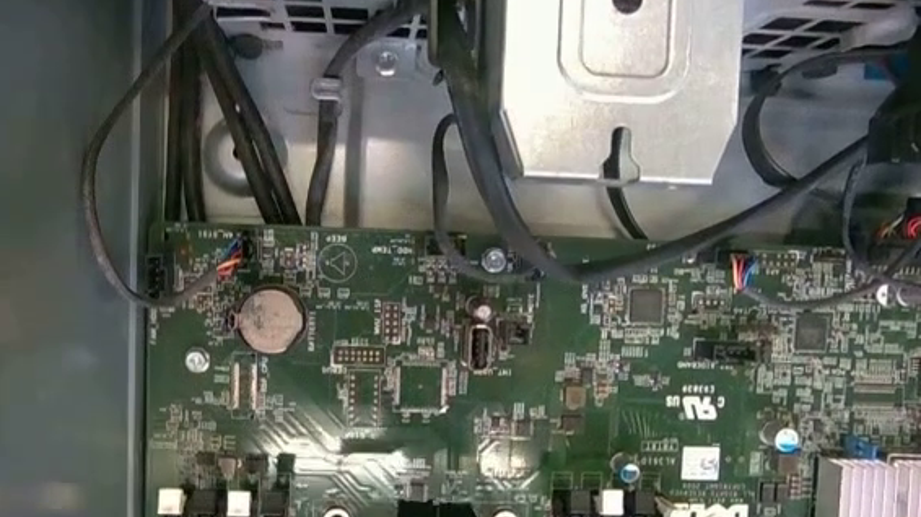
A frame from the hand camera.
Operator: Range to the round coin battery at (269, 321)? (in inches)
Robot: 8.0 in
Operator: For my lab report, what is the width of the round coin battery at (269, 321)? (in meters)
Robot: 0.022 m
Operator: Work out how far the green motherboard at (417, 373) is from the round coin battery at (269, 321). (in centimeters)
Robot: 5.1 cm
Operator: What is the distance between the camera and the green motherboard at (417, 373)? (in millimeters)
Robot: 213 mm
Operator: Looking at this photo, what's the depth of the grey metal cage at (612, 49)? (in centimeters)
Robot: 12.7 cm
